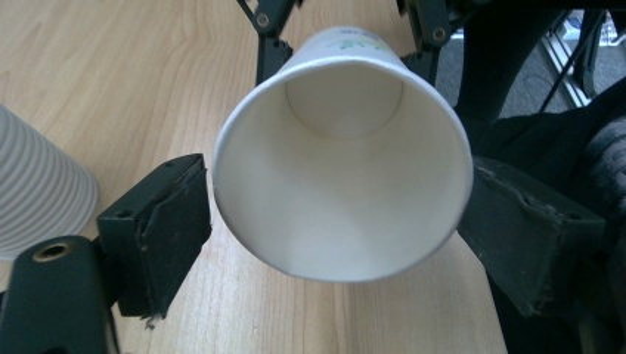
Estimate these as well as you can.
- camera range to the point at column 588, row 92: 108.7 centimeters
- the point at column 99, row 199 or the point at column 5, row 230 farther away: the point at column 99, row 199
- camera depth of the point at column 334, row 75: 12.7 centimeters
- the point at column 518, row 155 vs the point at column 245, row 276 nearer: the point at column 245, row 276
- the point at column 37, row 168 range from camera: 17.7 centimeters
- measured distance the point at column 518, row 155 to the point at column 588, row 92: 114.5 centimeters
